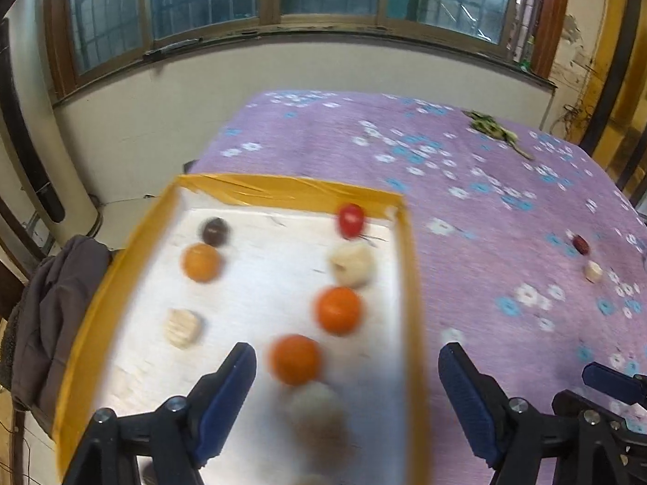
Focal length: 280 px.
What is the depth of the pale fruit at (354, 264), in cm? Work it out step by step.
Actual size ≈ 3.6 cm
Edge pixels: (330, 267), (374, 263)
Size in the image = √((374 − 330)² + (267 − 263)²) = 44 px
Distance = focal length × actual size / size in the image = 280 × 3.6 / 44 = 22.9 cm
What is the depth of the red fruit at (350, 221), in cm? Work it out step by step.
Actual size ≈ 2.6 cm
Edge pixels: (336, 221), (365, 221)
Size in the image = 365 − 336 = 29 px
Distance = focal length × actual size / size in the image = 280 × 2.6 / 29 = 25.1 cm
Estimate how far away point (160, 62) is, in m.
0.807
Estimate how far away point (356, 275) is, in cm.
21.8
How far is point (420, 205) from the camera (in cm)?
30.6
